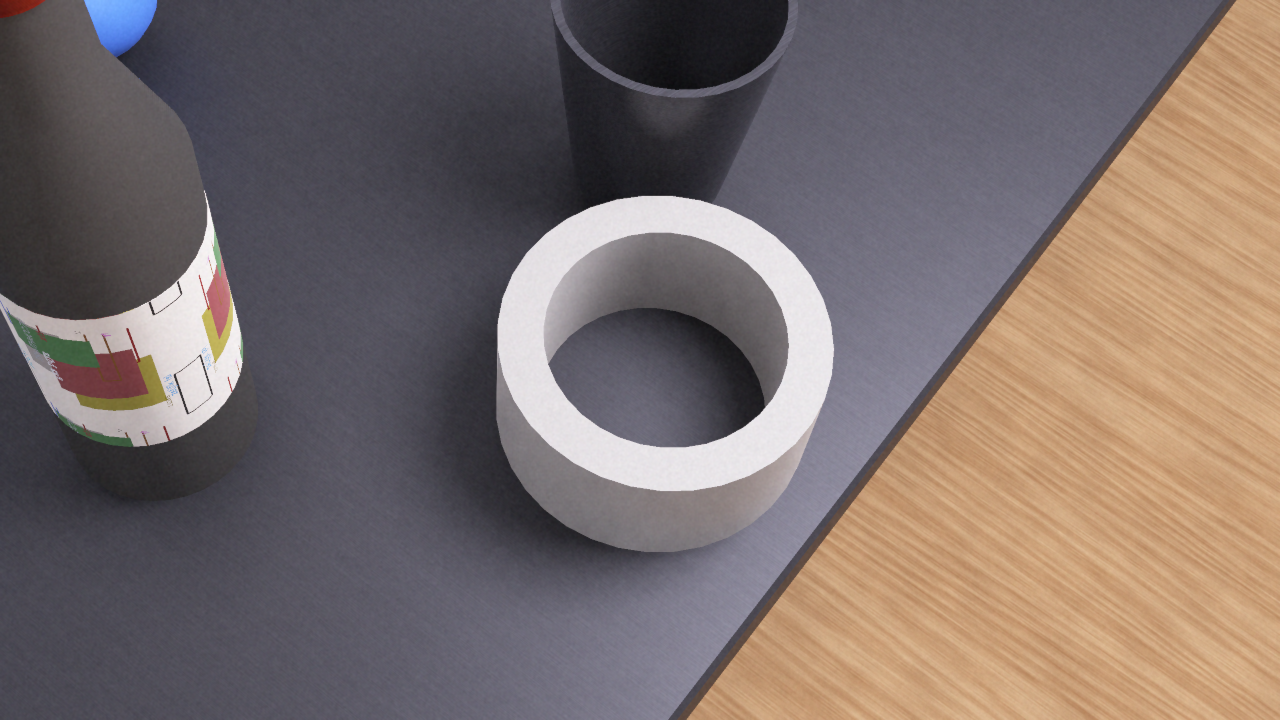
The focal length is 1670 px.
> please estimate depth for the point at (1002, 426)
(Unit: cm)
136.3 cm
> Camera-to-point at (636, 347) range? (Unit: cm)
56.5 cm
> which is nearer, the cup seen at (661, 123) or the point at (1131, 684)
the cup seen at (661, 123)
> What's the z-distance of the point at (1013, 616) from the camera? (Unit: cm)
128.4 cm
> In terms of depth, which comes first from the camera: the point at (874, 87) or the point at (582, 288)?
the point at (582, 288)
> distance camera the point at (588, 511)
(Unit: cm)
51.4 cm
> Estimate, in the real 3D scene, the distance from the cup seen at (661, 123) to the point at (636, 347). (Unit: cm)
8.4 cm
